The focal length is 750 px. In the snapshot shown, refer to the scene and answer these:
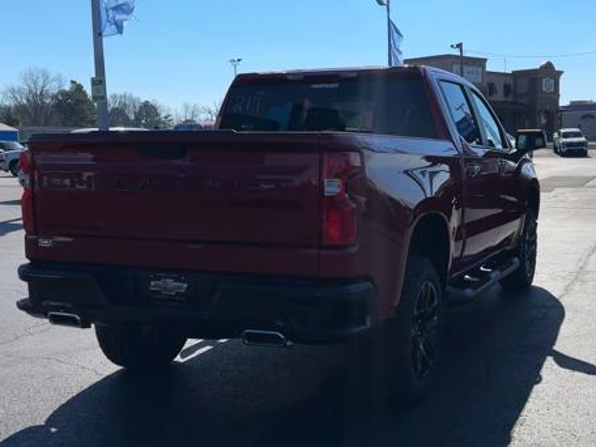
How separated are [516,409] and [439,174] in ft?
5.03

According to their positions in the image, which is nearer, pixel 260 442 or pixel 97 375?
pixel 260 442

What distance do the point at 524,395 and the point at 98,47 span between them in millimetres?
16008

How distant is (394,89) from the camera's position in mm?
5680

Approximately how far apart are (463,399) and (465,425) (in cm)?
45

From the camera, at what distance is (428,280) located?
4676 mm

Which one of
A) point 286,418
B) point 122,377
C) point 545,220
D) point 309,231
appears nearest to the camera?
point 309,231

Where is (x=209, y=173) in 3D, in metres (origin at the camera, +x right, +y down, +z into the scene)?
(-0.45, -0.26, 3.82)

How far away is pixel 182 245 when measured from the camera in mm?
3916

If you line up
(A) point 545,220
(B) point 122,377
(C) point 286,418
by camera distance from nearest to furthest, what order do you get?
(C) point 286,418, (B) point 122,377, (A) point 545,220

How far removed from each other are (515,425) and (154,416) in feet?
7.03

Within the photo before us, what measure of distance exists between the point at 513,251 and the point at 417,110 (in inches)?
98.6

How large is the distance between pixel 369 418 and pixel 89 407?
1.76m

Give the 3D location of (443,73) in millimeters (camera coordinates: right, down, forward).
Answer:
(1151, -1183, 5963)

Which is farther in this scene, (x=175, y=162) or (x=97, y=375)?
(x=97, y=375)

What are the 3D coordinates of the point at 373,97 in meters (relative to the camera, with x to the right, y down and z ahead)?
(0.58, -0.97, 5.77)

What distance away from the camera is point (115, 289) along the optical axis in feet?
13.5

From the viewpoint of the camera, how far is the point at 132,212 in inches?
158

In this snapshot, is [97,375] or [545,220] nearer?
[97,375]

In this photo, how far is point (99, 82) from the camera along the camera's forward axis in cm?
1850

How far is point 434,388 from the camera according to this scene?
4994mm

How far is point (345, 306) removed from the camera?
368 cm

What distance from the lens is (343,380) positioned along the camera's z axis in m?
5.19
